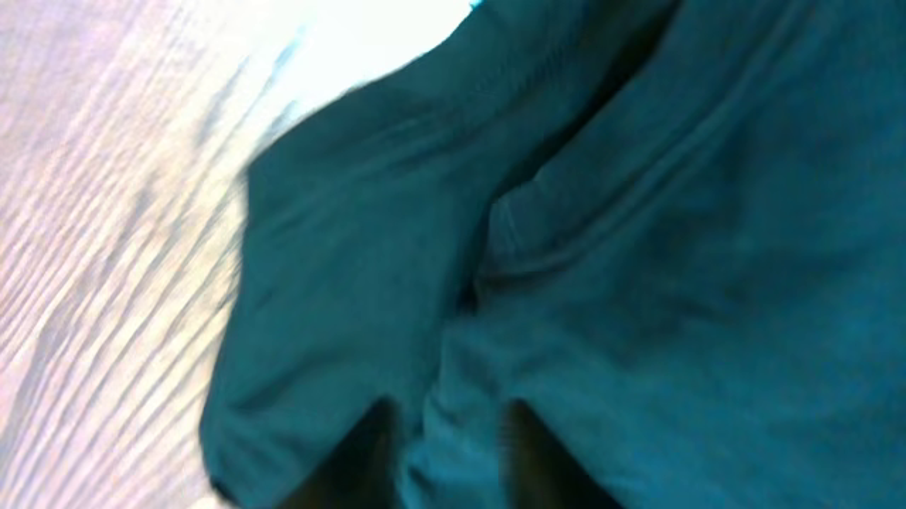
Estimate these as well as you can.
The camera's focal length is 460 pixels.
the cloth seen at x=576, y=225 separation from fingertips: 8.1 cm
